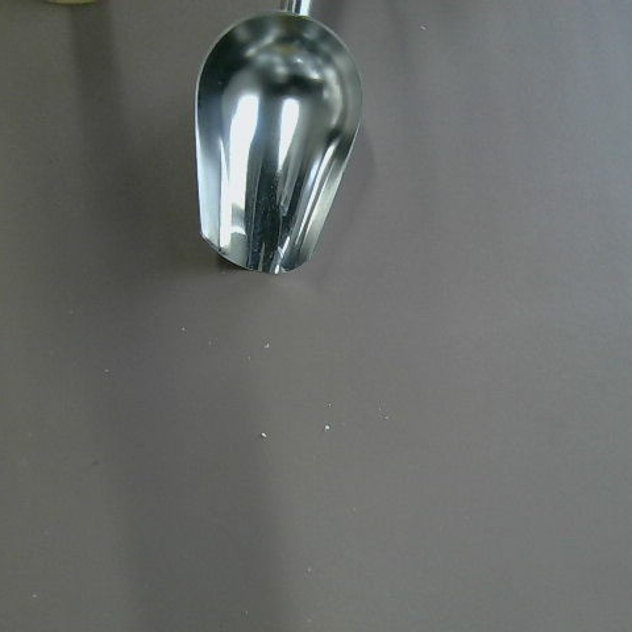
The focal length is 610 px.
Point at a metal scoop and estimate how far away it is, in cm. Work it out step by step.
Pixel: (279, 99)
Opposite edges: (196, 136), (354, 136)
Apparent size = 354 − 196 = 158 px
True size ≈ 9.4 cm
Depth = focal length × true size / apparent size = 610 × 9.4 / 158 = 36.3 cm
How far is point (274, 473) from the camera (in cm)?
38.0
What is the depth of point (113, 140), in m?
0.39
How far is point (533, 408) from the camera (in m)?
0.38
